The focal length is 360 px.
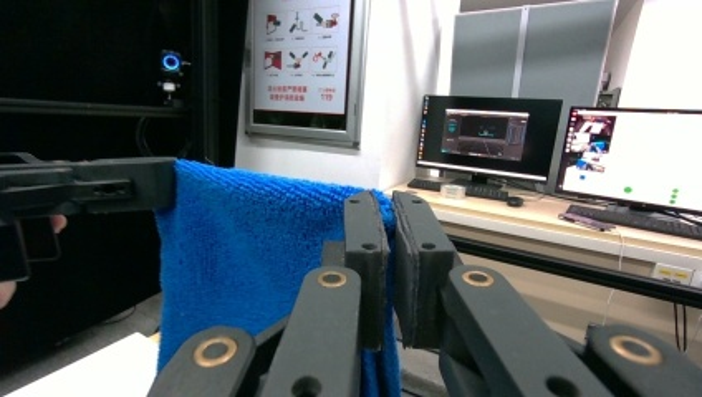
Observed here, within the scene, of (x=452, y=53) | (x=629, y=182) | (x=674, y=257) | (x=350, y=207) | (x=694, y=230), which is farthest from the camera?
(x=452, y=53)

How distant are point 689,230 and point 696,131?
1.172ft

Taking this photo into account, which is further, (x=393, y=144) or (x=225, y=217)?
(x=393, y=144)

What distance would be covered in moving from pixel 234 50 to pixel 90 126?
23.67 inches

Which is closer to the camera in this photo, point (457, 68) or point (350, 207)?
point (350, 207)

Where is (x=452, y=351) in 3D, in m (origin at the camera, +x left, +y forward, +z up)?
(-0.021, 0.074, -0.032)

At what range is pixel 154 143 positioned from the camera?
1.486m

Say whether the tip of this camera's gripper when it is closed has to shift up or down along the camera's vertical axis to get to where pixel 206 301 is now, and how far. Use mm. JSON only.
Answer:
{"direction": "down", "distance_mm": 46}

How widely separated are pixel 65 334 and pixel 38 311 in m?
0.158

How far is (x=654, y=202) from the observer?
4.358ft

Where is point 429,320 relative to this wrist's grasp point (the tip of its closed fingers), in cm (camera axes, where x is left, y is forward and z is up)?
(-0.9, -3.2, -1.9)

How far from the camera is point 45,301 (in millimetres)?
1264

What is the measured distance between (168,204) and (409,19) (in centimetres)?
161.5

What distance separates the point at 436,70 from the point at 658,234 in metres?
1.248

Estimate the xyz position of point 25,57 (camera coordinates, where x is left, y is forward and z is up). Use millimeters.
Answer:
(964, 1063, 424)

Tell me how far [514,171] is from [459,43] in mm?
760

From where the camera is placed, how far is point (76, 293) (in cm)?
135.3

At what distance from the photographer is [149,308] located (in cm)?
177.5

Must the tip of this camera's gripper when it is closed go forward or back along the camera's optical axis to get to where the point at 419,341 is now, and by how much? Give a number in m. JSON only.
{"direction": "back", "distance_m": 0.031}

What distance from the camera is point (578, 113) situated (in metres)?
1.437

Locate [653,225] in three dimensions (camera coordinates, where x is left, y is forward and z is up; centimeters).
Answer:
(-102.4, 120.2, -8.9)

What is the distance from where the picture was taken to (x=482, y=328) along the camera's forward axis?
58mm

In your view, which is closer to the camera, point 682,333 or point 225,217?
point 225,217

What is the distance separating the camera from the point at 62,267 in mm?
1283

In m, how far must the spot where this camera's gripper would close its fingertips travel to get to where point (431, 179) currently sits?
1.803

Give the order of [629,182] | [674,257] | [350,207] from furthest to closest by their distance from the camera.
[629,182] > [674,257] > [350,207]

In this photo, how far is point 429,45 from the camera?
1.805 m
